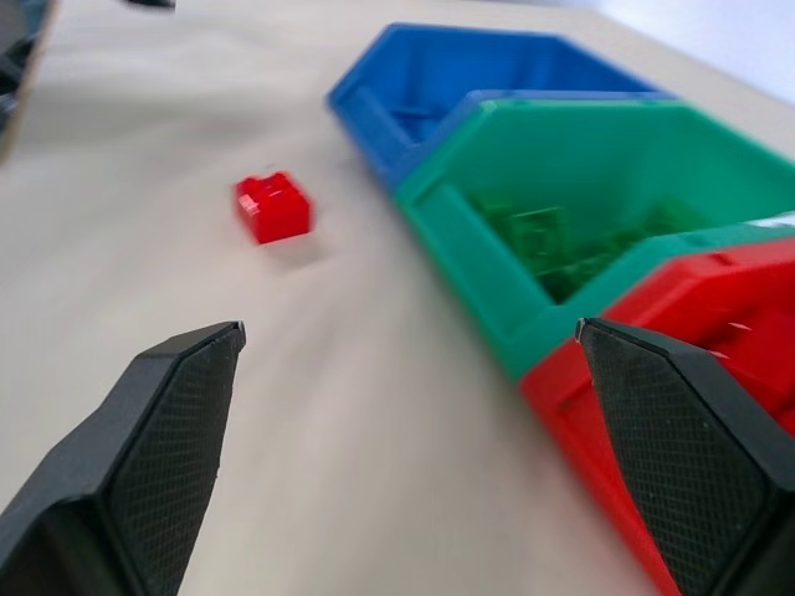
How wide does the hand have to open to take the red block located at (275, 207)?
About 1.4 in.
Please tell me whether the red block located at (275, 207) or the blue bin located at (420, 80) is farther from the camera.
The blue bin.
